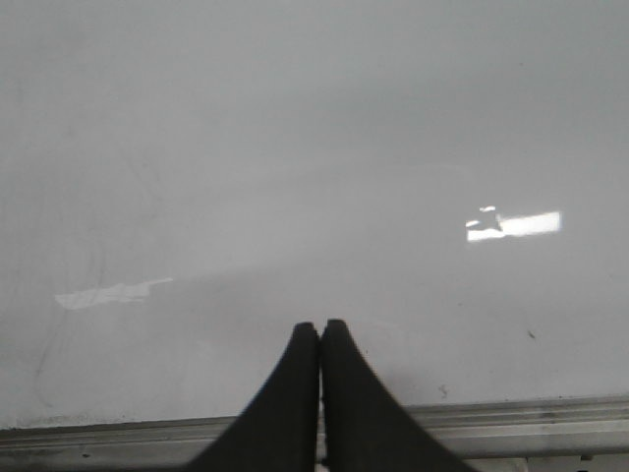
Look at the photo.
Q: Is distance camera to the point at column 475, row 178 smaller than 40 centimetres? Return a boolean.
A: true
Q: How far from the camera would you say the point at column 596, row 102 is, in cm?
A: 17.5
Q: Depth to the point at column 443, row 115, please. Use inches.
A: 7.3
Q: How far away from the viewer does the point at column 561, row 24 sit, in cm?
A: 17.5
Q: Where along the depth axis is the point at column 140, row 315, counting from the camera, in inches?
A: 8.7
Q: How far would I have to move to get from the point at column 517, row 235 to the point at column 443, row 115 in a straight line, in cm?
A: 5.4
